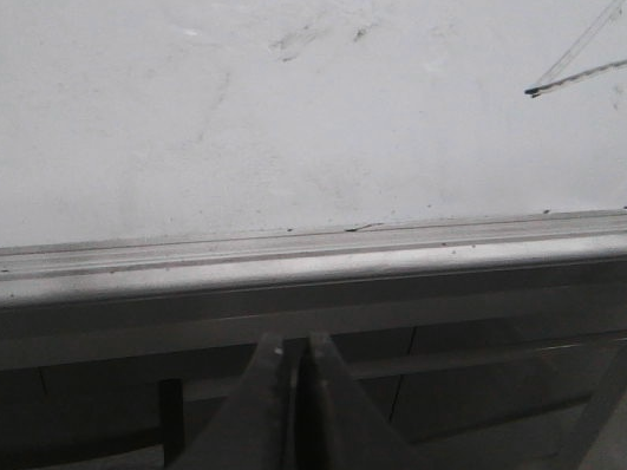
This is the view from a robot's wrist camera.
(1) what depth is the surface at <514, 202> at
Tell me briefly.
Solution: Approximately 0.251 m.
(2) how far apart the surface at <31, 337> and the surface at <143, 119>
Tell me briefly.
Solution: Somewhere around 0.081 m.
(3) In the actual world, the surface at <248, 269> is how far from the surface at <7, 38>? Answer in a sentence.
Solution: I get 0.110 m.
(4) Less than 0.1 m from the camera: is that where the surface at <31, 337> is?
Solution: nope
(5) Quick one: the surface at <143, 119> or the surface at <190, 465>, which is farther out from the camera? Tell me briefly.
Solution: Probably the surface at <143, 119>.
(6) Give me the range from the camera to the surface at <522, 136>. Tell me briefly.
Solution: Close to 0.248 m.
